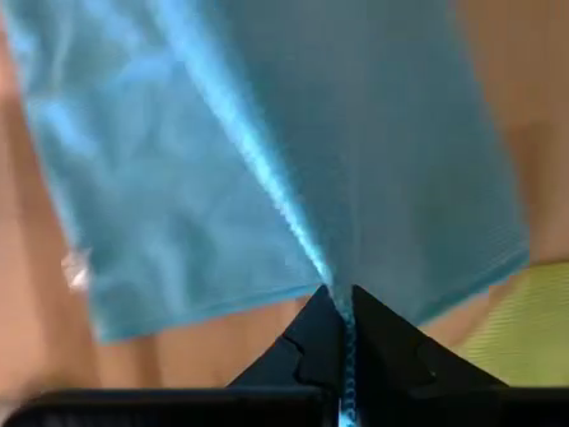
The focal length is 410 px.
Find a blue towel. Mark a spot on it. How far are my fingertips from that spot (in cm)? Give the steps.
Where the fingertips would meet: pixel (347, 305), depth ≈ 11.0 cm
Blue towel: pixel (346, 180), depth ≈ 19.3 cm
Forward = object depth - fingertip depth = 19.3 - 11.0 = 8.3 cm
Right of the fingertips ≈ 0.8 cm
Down from the fingertips ≈ -4.4 cm
Straight-line distance = √(forward² + right² + down²) = √(8.3² + 0.8² + (-4.4)²) = 9.4 cm
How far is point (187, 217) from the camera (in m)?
0.223
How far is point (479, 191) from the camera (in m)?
0.188
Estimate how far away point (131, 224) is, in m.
0.233
